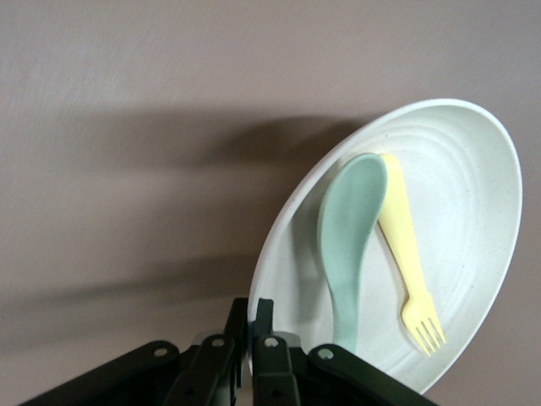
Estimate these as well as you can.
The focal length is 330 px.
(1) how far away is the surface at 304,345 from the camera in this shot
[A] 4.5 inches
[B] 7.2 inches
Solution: B
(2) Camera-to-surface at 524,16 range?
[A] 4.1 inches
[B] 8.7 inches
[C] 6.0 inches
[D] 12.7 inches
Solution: B
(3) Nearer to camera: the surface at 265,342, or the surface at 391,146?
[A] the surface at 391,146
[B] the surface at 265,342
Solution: B
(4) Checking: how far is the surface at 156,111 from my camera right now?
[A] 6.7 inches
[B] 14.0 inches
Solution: A
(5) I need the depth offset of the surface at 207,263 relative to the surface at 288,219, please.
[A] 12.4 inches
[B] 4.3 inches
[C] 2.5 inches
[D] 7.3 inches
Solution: C
